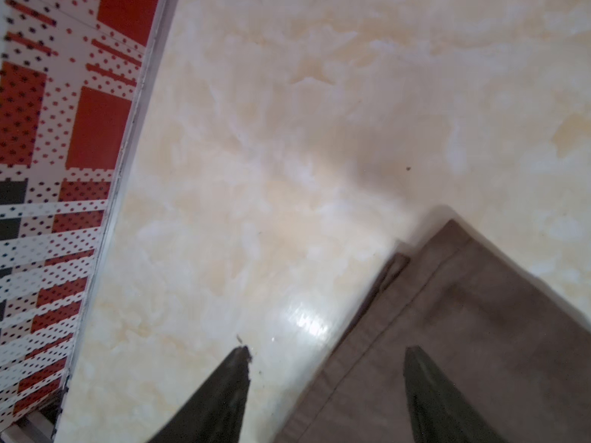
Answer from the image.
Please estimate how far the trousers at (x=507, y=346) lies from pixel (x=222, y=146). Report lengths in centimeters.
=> 20.9 cm
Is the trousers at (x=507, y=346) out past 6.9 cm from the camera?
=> Yes
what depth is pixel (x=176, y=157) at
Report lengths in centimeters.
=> 19.5 cm
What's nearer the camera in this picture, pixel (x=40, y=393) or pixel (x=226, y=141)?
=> Pixel (x=226, y=141)
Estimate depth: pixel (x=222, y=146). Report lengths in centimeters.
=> 18.0 cm
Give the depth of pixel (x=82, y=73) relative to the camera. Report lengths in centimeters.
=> 22.1 cm
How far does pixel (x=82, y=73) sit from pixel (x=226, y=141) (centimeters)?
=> 14.1 cm
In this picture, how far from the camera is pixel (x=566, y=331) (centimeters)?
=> 12.0 cm
